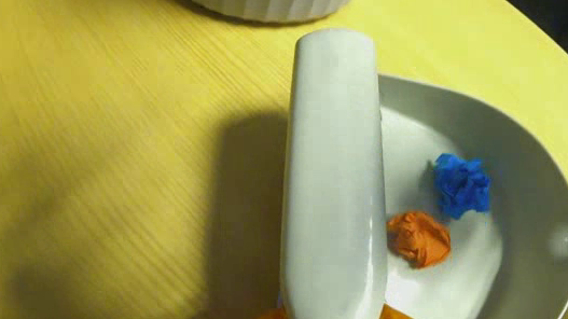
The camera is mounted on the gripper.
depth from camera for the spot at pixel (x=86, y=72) The distance from the camera to the spot at pixel (x=86, y=72) is 189 mm.
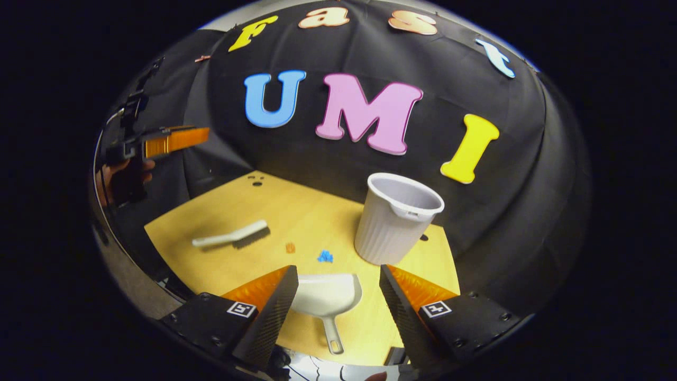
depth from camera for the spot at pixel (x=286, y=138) The distance from the camera to the spot at pixel (x=286, y=138) is 747 mm.
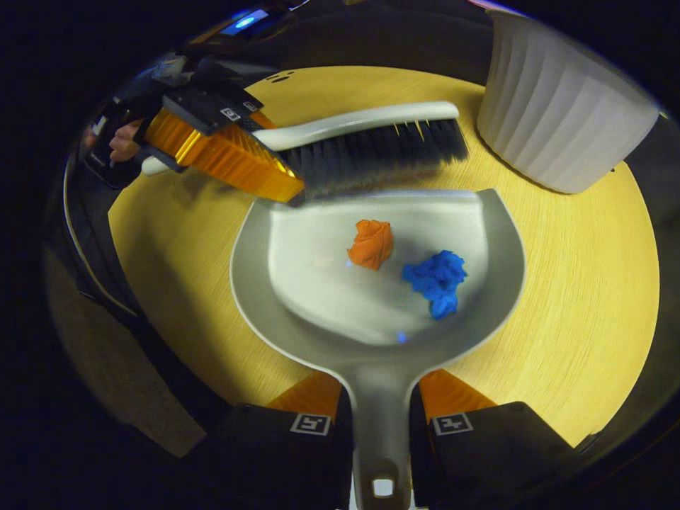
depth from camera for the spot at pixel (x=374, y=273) The distance from the camera to the spot at pixel (x=374, y=273) is 180 mm.
